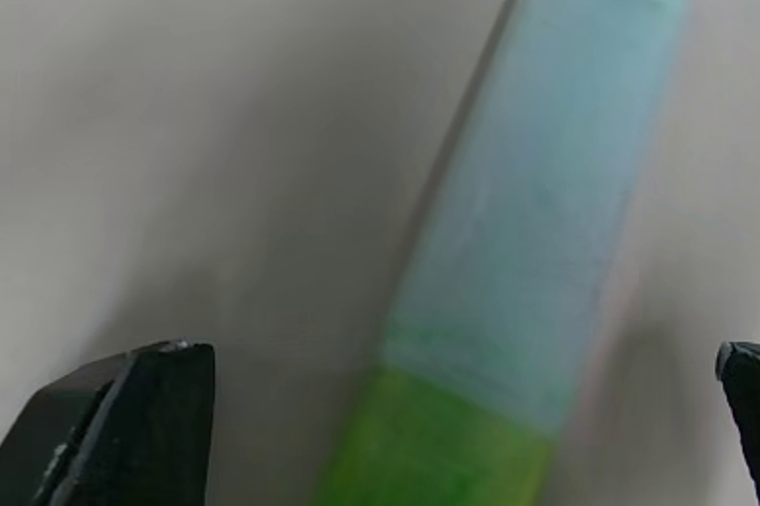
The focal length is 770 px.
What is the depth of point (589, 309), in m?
0.10
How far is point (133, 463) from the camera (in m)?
0.07
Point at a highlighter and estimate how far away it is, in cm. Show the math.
Position in the image: (501, 405)
Opposite edges: (402, 272), (591, 343)
Span in pixels = √((591 - 402)² + (343 - 272)²) = 202 px
Actual span ≈ 2.7 cm
Depth = focal length · actual span / span in pixels = 770 · 2.7 / 202 = 10.3 cm
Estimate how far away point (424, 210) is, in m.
0.11
